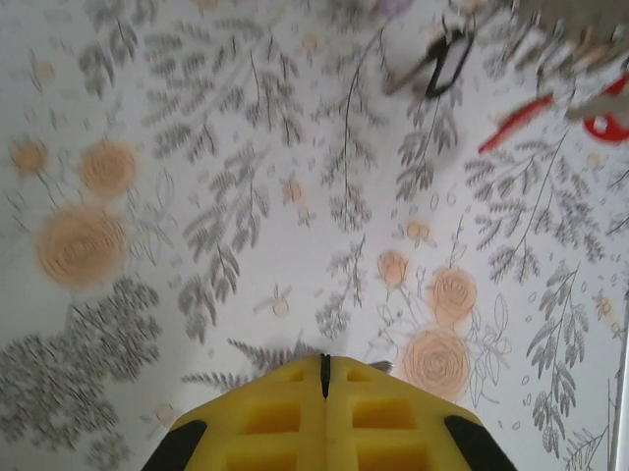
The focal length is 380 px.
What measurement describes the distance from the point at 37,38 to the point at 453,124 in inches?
9.60

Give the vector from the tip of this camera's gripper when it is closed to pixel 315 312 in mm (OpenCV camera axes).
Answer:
(-3, 6, 109)

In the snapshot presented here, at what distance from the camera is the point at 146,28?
0.219 m

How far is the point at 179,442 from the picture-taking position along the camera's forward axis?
0.057 meters

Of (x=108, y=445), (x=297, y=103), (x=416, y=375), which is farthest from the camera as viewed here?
(x=297, y=103)

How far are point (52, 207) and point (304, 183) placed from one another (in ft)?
0.423

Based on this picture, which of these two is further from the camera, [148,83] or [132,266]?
[148,83]

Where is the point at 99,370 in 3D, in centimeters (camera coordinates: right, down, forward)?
(-10.3, 6.4, 17.9)

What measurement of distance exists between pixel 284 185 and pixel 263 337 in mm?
82

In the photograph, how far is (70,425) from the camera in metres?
0.173

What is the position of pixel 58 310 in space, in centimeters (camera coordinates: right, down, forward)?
(-12.4, 3.6, 18.2)

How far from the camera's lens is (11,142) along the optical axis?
0.193 meters

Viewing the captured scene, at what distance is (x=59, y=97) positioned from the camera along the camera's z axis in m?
0.202

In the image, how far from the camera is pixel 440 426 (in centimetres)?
6.0

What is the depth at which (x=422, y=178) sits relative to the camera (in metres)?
0.229

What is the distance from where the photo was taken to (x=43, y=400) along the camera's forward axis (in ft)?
0.567

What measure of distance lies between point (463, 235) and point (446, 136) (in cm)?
6.3

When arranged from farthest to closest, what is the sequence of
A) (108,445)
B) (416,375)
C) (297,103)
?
(297,103) → (416,375) → (108,445)

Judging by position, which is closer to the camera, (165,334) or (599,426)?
(165,334)

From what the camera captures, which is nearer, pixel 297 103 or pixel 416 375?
pixel 416 375

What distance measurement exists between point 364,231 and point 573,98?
0.600 ft

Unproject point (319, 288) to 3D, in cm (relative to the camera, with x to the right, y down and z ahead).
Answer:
(0.1, 2.8, 20.5)

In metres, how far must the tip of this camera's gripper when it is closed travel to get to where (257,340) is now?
0.107

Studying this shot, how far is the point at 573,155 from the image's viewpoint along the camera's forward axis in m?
0.252

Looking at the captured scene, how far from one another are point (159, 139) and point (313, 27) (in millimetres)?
118

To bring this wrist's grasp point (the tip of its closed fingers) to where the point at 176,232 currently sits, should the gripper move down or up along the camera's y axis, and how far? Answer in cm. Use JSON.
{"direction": "up", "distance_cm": 3.6}

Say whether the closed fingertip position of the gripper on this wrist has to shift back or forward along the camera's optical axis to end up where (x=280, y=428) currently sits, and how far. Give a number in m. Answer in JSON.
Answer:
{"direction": "back", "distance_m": 0.022}
